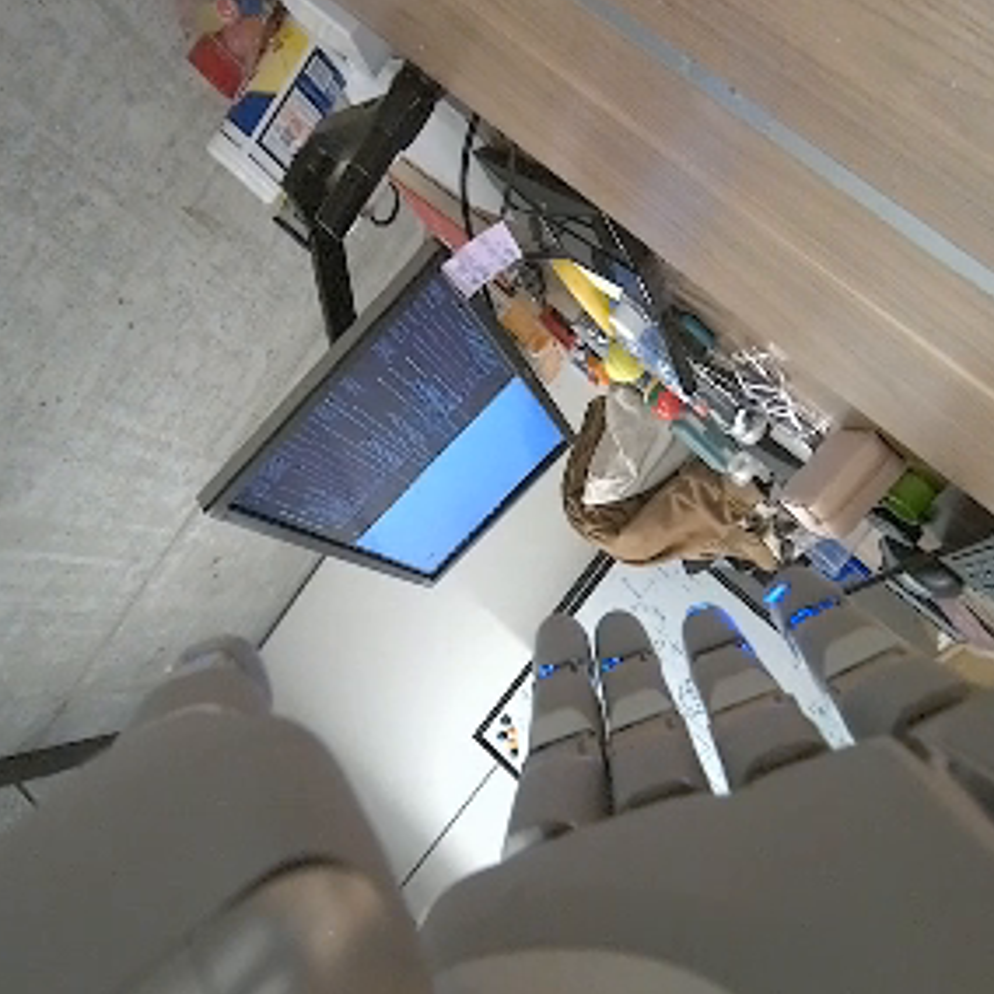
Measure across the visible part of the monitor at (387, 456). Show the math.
True span: about 37.1 cm
Edges: (300, 545), (507, 337)
Apparent span = sqrt((507 - 300)^2 + (545 - 337)^2) = 293 px
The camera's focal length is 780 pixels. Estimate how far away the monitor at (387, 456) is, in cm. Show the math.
Depth = focal length * true span / apparent span = 780 * 37.1 / 293 = 98.8 cm
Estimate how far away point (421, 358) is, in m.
0.917
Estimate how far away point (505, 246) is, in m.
0.847
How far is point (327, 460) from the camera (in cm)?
93.9
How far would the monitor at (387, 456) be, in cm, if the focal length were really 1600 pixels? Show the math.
Depth = focal length * true span / apparent span = 1600 * 37.1 / 293 = 202.6 cm
